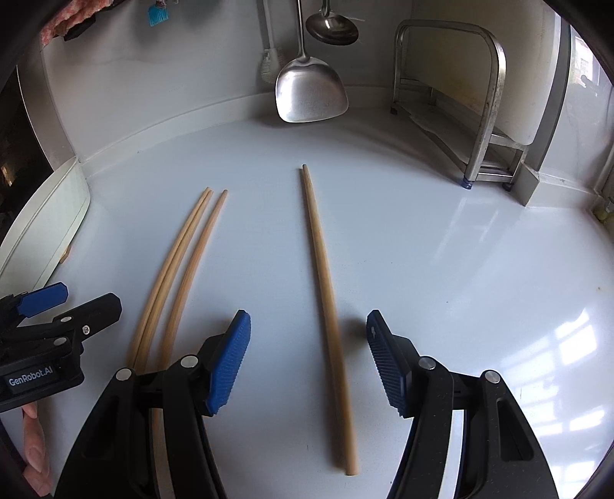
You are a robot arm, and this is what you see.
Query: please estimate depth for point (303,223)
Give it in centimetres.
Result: 17
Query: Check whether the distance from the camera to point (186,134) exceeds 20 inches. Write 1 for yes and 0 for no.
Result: 0
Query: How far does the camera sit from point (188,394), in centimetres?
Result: 6
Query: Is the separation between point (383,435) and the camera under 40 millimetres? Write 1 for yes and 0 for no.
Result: 0
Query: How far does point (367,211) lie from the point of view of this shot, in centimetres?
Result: 18
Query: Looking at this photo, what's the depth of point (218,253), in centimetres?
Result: 16
